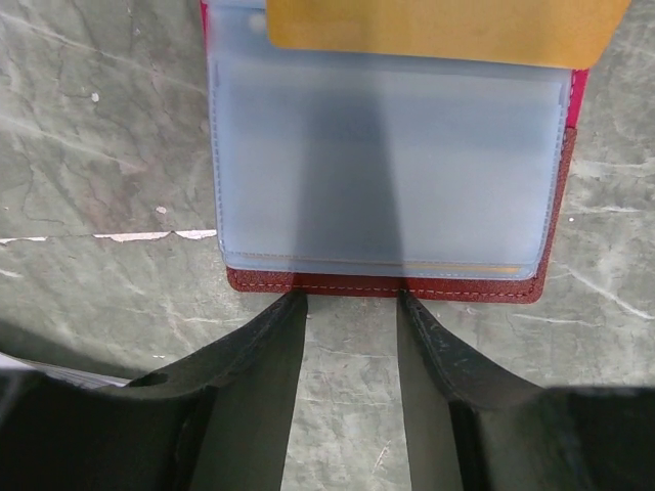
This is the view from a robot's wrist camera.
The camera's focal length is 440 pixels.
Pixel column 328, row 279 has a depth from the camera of 5.7 in.
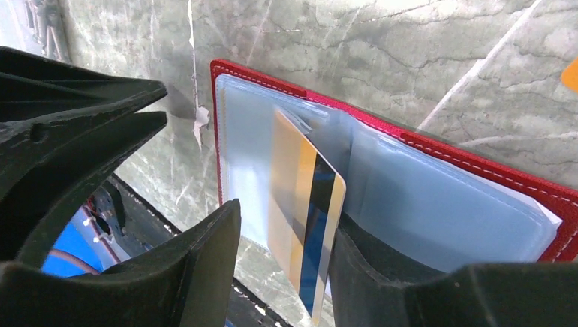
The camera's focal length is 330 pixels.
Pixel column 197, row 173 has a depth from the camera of 8.9 in.
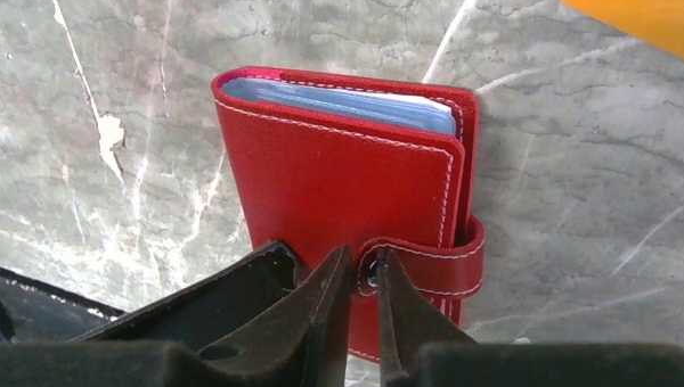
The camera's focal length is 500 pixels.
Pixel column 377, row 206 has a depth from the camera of 5.5 in.
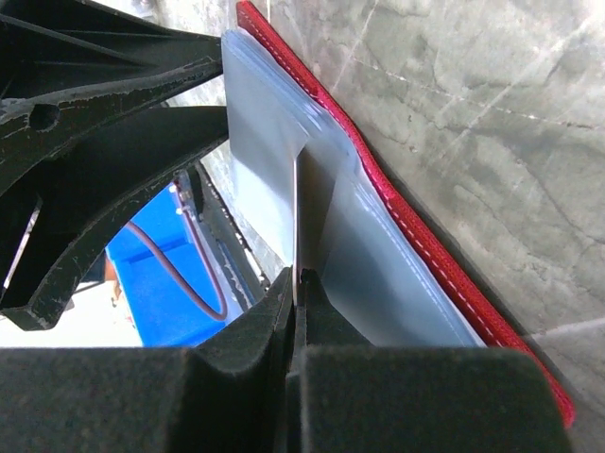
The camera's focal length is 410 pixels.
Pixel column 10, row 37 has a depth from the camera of 5.4 in.
